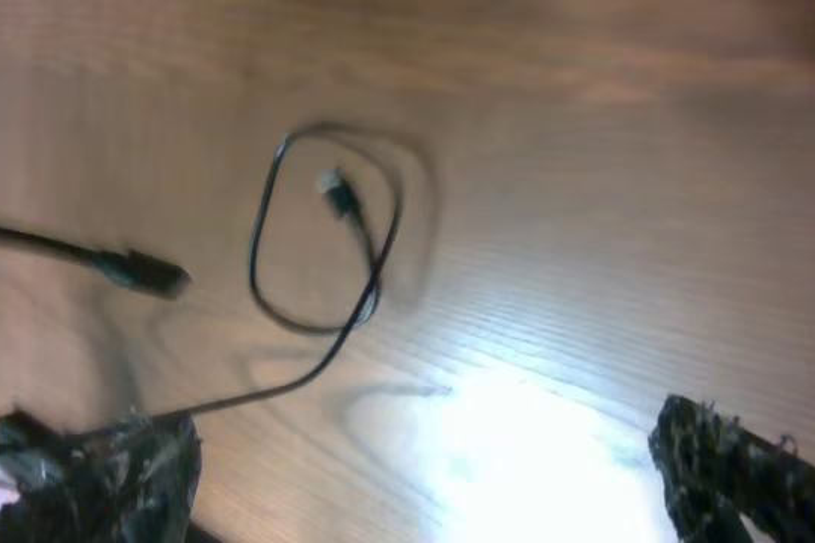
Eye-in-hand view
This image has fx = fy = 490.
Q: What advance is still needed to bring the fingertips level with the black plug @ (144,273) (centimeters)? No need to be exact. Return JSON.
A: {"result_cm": 32}
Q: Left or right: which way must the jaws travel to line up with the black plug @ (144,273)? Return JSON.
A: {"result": "left"}
